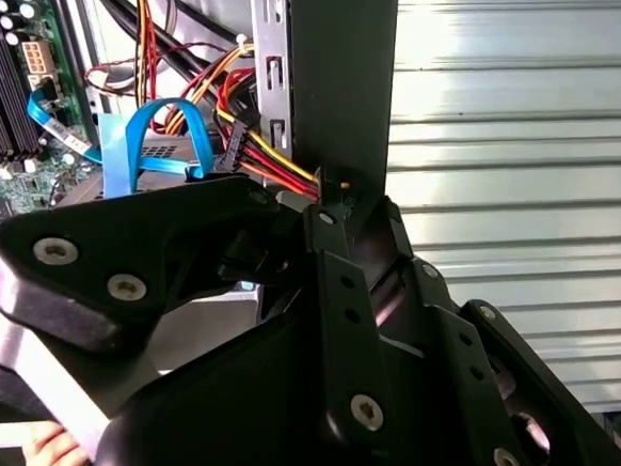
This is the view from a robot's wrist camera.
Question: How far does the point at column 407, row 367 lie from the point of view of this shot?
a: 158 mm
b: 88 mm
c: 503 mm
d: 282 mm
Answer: b: 88 mm

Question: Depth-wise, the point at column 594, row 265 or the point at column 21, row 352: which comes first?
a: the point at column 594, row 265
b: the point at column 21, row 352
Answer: b: the point at column 21, row 352

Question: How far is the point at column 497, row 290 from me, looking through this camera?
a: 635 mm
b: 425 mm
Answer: b: 425 mm

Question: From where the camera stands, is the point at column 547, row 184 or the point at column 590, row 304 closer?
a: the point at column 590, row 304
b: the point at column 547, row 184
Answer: b: the point at column 547, row 184

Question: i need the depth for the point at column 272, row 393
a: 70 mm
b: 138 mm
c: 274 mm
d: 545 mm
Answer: a: 70 mm

